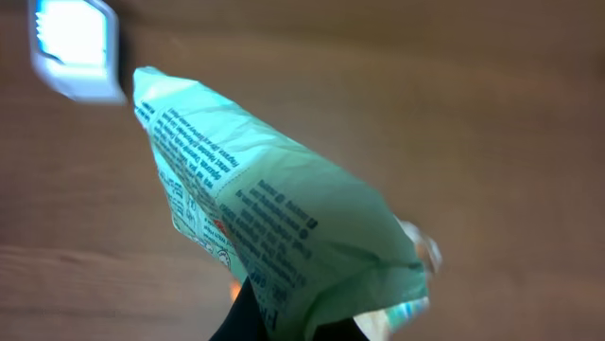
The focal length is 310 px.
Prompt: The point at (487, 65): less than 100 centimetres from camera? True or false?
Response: True

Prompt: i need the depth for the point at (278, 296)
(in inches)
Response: Roughly 2.6 inches

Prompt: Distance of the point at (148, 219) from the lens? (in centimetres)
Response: Roughly 44.1 centimetres

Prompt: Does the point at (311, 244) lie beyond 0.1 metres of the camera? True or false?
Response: False

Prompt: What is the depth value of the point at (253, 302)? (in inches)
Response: Roughly 2.7 inches

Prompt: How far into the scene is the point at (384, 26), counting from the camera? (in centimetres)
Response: Roughly 55.0 centimetres

